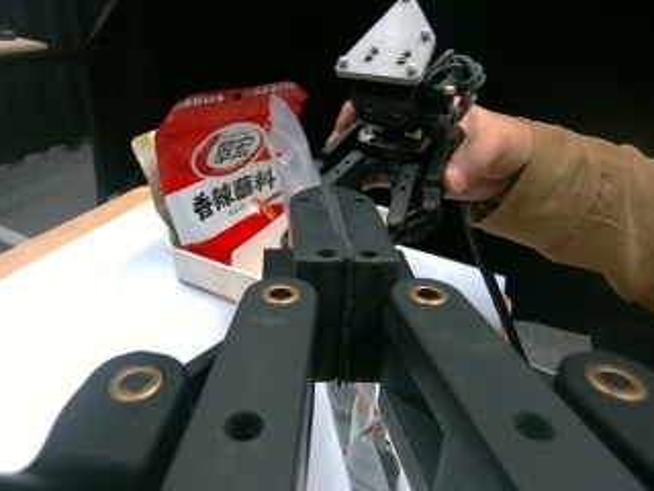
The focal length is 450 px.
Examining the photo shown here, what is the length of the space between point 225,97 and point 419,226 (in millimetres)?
230

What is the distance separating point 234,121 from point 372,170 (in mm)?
182

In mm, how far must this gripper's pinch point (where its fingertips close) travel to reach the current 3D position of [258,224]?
414

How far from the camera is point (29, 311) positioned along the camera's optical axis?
421 mm

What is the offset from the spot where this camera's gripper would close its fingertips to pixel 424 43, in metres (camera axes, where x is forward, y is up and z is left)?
(0.153, 0.112, -0.058)

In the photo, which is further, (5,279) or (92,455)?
(5,279)

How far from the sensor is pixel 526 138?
0.326 meters

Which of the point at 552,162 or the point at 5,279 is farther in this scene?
the point at 5,279

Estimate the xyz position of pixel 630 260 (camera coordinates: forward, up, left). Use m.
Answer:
(0.339, -0.011, -0.222)

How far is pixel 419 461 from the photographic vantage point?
0.242 feet

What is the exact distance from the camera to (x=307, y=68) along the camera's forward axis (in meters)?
1.094

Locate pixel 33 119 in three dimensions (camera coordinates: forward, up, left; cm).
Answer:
(221.7, 66.0, 154.0)

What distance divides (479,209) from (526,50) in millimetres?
655

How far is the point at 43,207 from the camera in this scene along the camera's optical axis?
191.0cm

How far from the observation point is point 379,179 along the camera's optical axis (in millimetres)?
314

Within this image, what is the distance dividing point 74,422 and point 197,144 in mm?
388

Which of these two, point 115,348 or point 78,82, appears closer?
point 115,348

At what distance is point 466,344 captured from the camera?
0.066m

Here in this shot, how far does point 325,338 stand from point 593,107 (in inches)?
38.04

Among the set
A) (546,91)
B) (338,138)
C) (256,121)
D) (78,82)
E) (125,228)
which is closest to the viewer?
(338,138)

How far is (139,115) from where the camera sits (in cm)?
139.6

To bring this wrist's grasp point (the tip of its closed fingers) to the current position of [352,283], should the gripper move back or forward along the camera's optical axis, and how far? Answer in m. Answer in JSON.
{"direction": "back", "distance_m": 0.021}

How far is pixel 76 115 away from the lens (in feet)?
7.978

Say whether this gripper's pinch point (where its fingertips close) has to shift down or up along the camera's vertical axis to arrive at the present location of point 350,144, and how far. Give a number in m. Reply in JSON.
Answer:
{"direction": "up", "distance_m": 0.066}

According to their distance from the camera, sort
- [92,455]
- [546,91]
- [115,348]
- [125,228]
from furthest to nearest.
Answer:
1. [546,91]
2. [125,228]
3. [115,348]
4. [92,455]

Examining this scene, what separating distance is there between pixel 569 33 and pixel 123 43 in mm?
1202

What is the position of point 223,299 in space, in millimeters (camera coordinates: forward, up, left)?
(475, -59, 112)
